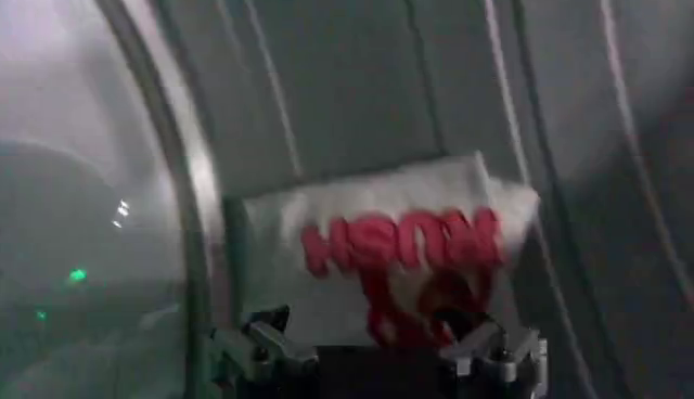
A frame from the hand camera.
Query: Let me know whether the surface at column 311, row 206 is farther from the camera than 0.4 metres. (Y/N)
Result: N
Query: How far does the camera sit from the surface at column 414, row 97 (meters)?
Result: roughly 0.204 metres
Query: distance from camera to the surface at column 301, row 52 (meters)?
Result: roughly 0.194 metres
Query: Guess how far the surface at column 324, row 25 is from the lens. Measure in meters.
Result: roughly 0.194 metres
